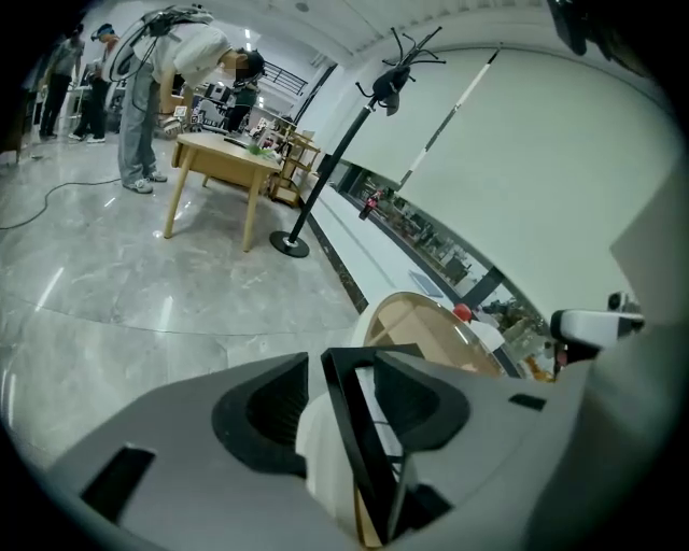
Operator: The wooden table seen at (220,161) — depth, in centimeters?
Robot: Close to 45.5 centimeters.
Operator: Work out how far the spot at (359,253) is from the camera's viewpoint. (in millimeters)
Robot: It's 1026 millimeters away.
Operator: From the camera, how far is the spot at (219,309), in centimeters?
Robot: The camera is 49.7 centimeters from the spot at (219,309).
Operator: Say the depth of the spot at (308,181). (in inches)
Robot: 71.6 inches, roughly.
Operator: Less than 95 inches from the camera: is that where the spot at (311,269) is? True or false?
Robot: True.
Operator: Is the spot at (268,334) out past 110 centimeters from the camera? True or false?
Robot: False.
